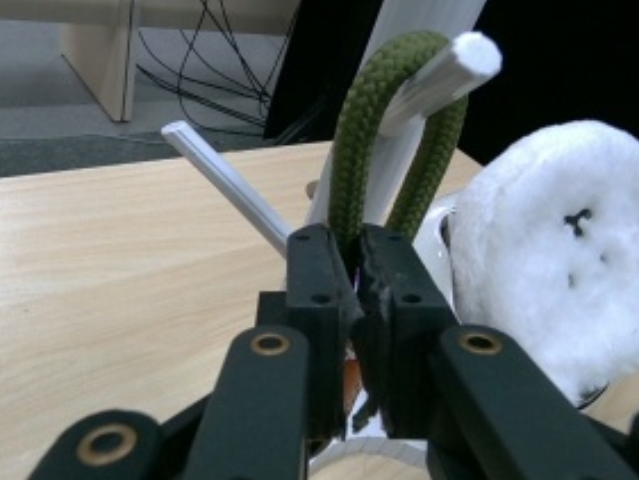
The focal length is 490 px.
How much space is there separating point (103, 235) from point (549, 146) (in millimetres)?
268

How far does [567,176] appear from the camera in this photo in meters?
0.227

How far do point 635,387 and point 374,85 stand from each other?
378 mm

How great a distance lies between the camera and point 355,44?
1.253 meters

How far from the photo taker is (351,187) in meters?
0.107

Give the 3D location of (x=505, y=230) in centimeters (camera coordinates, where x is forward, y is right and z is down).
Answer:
(21.4, 8.0, -0.4)

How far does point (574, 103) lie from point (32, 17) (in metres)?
1.328

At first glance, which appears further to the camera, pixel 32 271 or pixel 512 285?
pixel 32 271

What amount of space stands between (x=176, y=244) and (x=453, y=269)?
195 mm

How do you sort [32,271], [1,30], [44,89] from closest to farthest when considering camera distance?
[32,271] → [44,89] → [1,30]

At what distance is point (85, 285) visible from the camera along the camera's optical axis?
0.937 ft

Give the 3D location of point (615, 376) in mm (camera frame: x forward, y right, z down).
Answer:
(246, 144, 67)

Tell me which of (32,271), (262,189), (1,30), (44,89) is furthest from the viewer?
(1,30)

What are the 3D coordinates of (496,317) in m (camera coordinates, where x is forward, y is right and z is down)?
(0.218, 0.077, 0.034)

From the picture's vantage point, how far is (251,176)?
16.97 inches

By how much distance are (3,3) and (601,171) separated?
4.786 ft

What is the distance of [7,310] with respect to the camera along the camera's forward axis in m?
0.257

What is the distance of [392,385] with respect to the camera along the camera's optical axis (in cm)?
8.2

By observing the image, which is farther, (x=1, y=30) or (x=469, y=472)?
(x=1, y=30)

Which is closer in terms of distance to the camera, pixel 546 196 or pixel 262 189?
pixel 546 196

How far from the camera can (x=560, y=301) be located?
0.236 m

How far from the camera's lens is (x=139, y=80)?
1.839m

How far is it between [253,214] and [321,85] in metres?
1.315
